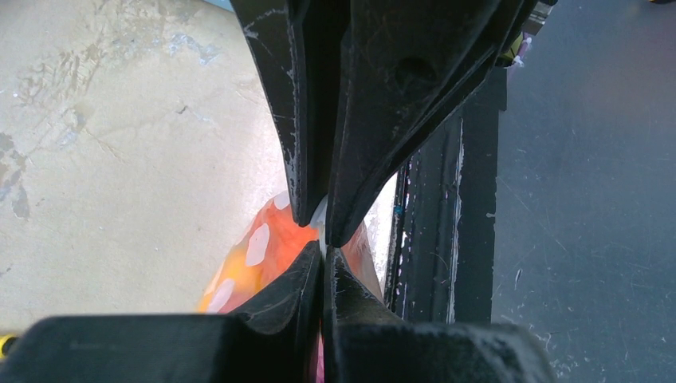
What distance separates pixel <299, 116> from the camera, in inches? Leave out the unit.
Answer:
3.4
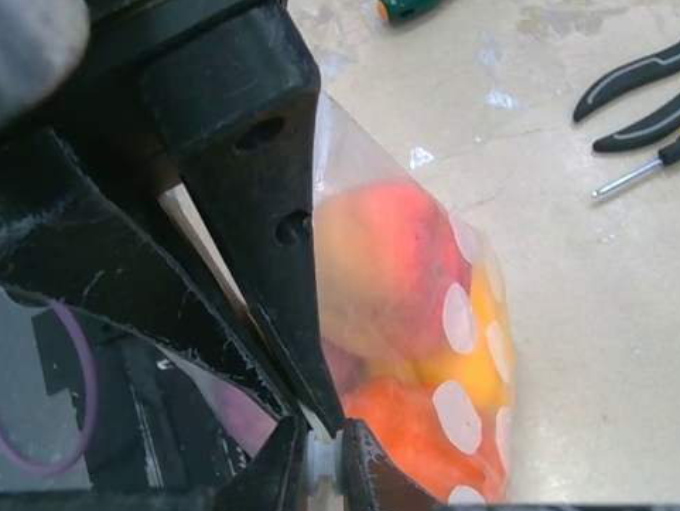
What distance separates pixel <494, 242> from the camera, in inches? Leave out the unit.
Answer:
16.1
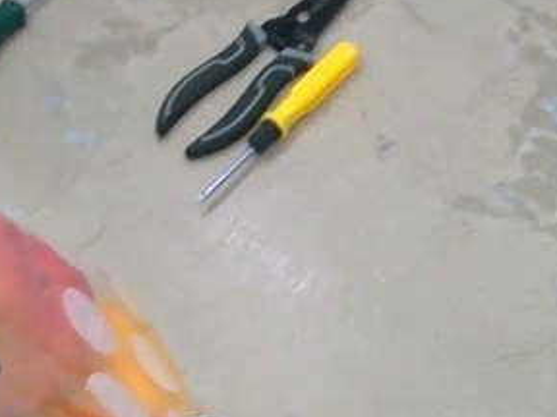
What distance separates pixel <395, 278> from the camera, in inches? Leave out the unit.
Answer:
18.6
